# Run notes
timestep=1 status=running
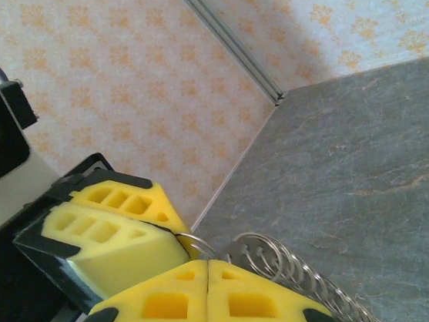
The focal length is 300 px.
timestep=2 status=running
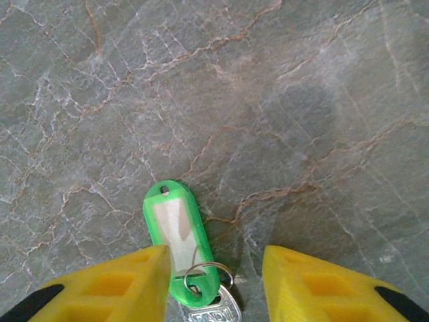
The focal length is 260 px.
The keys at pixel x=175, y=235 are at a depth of 9.7 centimeters.
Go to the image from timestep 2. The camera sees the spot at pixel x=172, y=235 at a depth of 9.7 centimeters.
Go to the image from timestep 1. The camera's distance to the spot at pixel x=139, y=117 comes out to 77.5 centimeters.
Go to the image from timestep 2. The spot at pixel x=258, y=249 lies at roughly 9.3 centimeters from the camera.
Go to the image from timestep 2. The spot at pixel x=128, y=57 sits 9.5 centimeters from the camera.
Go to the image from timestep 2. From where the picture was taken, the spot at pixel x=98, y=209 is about 10.7 centimeters away.
